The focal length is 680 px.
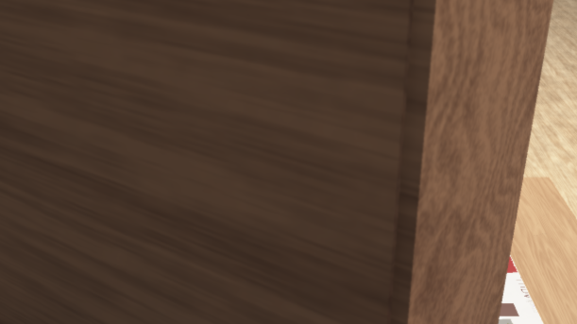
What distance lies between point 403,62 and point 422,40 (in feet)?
0.034

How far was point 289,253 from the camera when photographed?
31.9 cm

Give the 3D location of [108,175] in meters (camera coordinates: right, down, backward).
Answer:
(-0.099, 0.007, -0.373)

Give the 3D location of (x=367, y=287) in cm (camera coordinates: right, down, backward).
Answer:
(3.5, 5.5, -30.1)

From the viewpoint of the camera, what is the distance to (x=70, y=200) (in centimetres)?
40.6

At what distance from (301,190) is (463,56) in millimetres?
87

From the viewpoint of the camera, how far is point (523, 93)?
0.377 meters

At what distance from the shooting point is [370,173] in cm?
27.4

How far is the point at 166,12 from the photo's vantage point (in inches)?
11.75

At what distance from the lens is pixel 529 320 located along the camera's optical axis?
556 mm

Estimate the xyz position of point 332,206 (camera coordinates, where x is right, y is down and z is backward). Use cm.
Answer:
(1.9, 1.9, -29.2)

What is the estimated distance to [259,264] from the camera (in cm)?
33.5

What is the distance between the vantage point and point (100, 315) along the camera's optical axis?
1.454 feet

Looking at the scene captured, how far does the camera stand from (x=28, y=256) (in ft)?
1.524
